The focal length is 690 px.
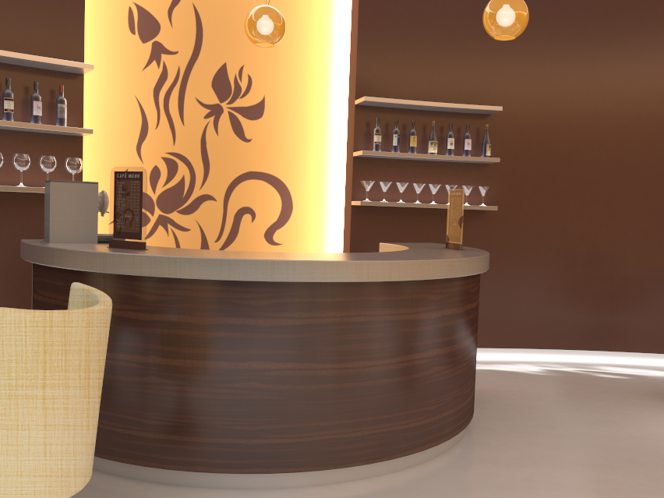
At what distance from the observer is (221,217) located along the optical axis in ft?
20.8

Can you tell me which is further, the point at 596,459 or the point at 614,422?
the point at 614,422

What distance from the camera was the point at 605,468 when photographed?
3669 mm

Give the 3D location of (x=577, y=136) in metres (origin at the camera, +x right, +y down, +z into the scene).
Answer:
(2.26, -1.03, 6.28)

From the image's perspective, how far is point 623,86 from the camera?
246 inches

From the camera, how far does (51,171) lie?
484 cm

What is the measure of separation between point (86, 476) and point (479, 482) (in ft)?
6.32

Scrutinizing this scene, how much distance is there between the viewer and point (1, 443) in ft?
6.90

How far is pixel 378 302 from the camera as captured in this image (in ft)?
11.0

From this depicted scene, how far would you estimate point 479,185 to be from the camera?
6.25m

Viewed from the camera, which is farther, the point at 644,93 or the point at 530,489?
the point at 644,93

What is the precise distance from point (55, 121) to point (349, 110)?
2.45m

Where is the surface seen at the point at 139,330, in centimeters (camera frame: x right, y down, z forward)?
(-90, 38, 327)

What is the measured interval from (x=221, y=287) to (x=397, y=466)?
4.32ft

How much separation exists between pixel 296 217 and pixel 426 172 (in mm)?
1331

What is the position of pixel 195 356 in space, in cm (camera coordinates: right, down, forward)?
(-63, 50, 322)

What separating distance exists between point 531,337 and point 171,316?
4.12m

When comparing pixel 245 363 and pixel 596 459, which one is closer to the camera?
pixel 245 363

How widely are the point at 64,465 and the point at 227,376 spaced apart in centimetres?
102

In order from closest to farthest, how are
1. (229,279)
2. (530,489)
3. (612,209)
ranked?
1. (229,279)
2. (530,489)
3. (612,209)

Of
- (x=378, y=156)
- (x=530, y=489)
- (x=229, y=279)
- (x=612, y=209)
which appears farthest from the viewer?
(x=612, y=209)

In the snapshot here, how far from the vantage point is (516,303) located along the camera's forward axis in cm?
636

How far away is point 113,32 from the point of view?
5852mm
